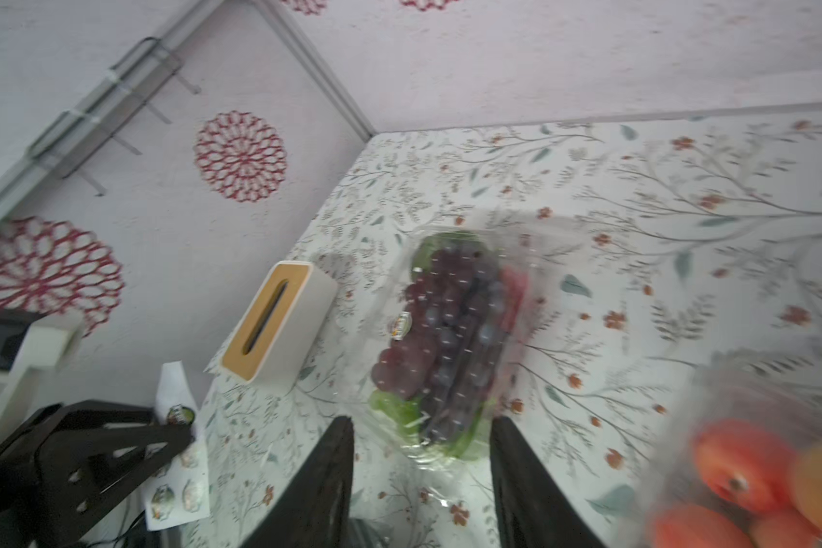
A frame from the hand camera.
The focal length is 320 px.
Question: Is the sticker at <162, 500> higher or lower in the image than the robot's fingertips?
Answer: lower

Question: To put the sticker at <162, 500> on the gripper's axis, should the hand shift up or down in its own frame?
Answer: down

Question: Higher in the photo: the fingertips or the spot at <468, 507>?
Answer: the fingertips

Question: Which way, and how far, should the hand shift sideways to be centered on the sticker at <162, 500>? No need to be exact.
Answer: 0.20 m to the left

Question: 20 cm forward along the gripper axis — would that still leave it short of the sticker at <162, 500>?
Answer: no

